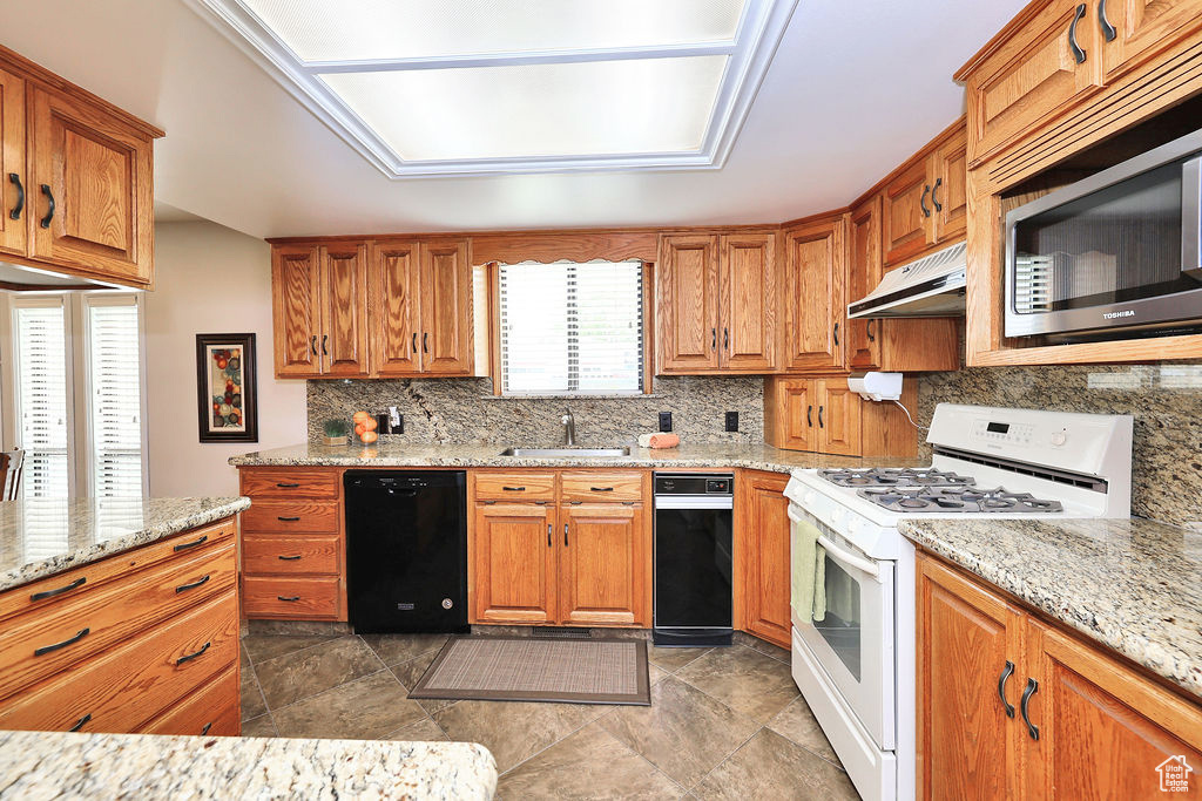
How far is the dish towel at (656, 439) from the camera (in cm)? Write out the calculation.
Endpoints: (637, 441), (680, 439)
Real size ≈ 24.6 cm
Apparent size = √((680 − 637)² + (441 − 439)²) = 43 px
Focal length ≈ 550 px
Depth = focal length × real size / apparent size = 550 × 24.6 / 43 = 314.7 cm
